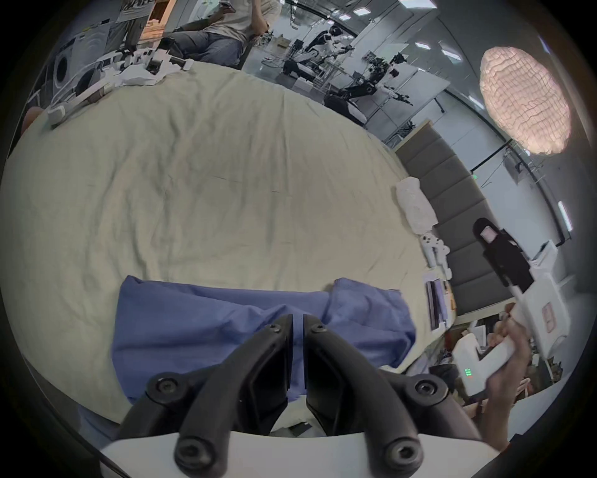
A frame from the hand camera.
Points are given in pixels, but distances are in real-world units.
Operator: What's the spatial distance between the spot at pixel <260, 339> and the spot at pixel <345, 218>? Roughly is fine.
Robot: The spot at pixel <260, 339> and the spot at pixel <345, 218> sit about 339mm from each other.
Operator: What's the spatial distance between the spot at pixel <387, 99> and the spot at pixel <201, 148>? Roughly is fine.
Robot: The spot at pixel <387, 99> and the spot at pixel <201, 148> sit about 3703mm from each other.
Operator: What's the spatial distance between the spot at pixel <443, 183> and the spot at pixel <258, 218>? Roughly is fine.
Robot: The spot at pixel <443, 183> and the spot at pixel <258, 218> sit about 1018mm from each other.
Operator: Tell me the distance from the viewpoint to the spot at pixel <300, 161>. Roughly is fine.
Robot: The depth of the spot at pixel <300, 161> is 391mm.
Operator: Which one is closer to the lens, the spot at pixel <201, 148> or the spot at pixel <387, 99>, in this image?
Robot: For the spot at pixel <201, 148> versus the spot at pixel <387, 99>, closer to the camera is the spot at pixel <201, 148>.
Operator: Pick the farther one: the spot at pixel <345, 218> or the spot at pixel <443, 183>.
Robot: Of the spot at pixel <345, 218> and the spot at pixel <443, 183>, the more distant from the viewpoint is the spot at pixel <443, 183>.
